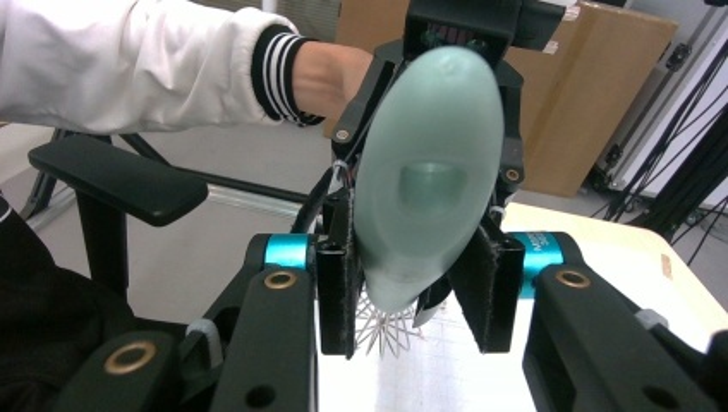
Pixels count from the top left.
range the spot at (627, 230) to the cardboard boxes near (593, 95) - 144 cm
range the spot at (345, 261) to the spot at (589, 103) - 212 cm
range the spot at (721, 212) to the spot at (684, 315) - 223 cm
